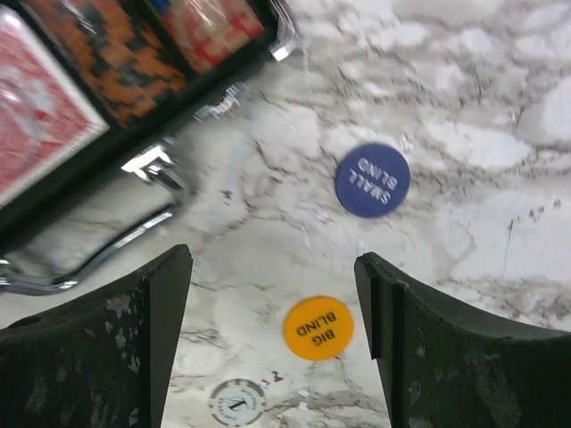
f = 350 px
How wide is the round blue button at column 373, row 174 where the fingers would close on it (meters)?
0.048m

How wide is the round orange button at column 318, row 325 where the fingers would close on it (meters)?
0.048m

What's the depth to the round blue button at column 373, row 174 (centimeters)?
21.7cm

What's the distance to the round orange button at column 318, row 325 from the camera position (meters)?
0.241m

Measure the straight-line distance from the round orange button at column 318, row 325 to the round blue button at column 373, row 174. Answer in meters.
0.109m

